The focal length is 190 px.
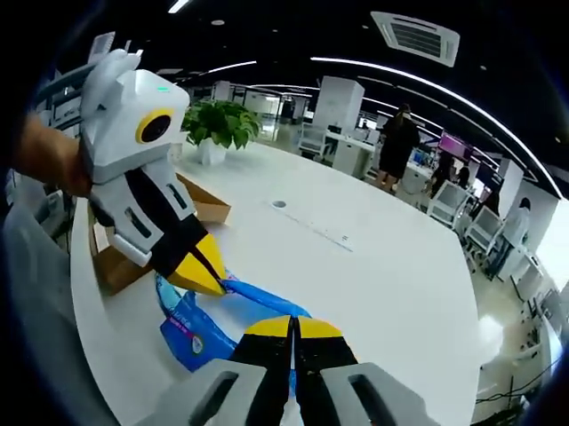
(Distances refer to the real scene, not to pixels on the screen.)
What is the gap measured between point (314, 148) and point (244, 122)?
2.687 meters

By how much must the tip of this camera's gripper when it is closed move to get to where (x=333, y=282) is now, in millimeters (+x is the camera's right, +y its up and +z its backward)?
(67, -49, -219)

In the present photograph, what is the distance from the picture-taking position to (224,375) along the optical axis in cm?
4.8

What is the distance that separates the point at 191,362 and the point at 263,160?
0.930m

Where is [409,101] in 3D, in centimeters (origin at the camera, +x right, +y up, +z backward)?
(356.1, 390.1, -394.5)

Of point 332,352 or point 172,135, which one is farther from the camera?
point 172,135

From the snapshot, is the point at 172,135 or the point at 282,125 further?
the point at 282,125

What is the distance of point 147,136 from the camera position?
77 millimetres

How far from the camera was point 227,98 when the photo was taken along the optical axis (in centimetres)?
501.3

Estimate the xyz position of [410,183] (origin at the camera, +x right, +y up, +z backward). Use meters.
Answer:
(1.793, 0.696, -2.420)

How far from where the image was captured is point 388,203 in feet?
2.520

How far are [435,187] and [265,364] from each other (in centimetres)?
259.7

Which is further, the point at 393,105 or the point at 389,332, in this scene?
the point at 393,105

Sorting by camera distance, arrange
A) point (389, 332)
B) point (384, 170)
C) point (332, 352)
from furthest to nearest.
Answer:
point (384, 170) → point (389, 332) → point (332, 352)

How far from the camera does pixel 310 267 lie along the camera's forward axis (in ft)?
1.211

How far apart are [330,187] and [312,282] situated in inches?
20.08

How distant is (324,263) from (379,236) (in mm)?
236

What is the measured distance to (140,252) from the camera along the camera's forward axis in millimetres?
92

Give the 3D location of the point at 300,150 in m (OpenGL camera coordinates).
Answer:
(0.144, 1.431, -3.227)

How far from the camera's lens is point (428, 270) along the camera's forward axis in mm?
427

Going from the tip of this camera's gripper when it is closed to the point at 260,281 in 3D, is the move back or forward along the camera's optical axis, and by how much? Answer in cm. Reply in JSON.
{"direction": "forward", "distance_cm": 18.9}

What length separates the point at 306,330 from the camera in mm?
85

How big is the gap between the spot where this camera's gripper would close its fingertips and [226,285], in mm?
67

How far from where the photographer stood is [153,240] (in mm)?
100

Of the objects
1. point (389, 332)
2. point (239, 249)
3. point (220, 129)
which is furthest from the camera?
point (220, 129)

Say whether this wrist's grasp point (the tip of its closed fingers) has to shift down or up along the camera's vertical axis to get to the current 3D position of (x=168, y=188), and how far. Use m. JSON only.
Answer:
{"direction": "up", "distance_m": 0.088}

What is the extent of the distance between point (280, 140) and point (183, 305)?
5100 millimetres
